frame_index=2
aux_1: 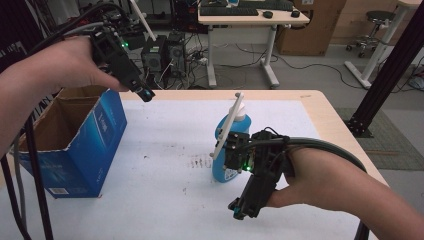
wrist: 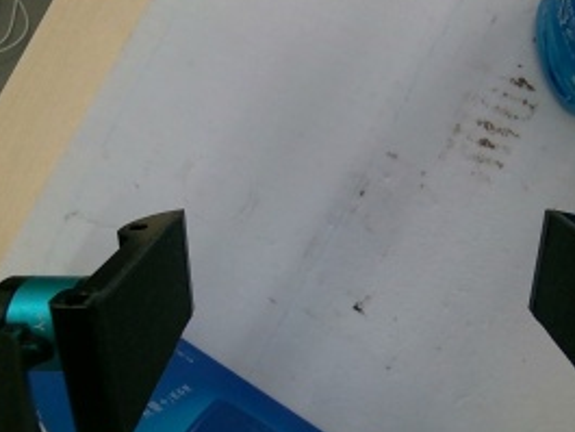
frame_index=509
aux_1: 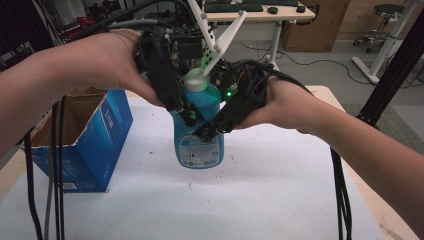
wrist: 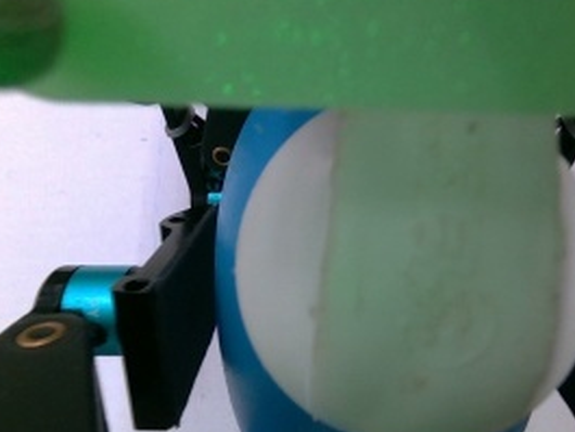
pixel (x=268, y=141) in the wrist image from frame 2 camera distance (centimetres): 33.1
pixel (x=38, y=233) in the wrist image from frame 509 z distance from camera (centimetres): 35.9
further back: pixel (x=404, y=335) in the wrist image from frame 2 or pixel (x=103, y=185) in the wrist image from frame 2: pixel (x=103, y=185) in the wrist image from frame 2
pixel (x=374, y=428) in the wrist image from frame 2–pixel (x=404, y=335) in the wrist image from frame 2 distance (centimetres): 6.4
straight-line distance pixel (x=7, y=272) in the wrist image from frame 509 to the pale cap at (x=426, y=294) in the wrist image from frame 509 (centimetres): 37.7
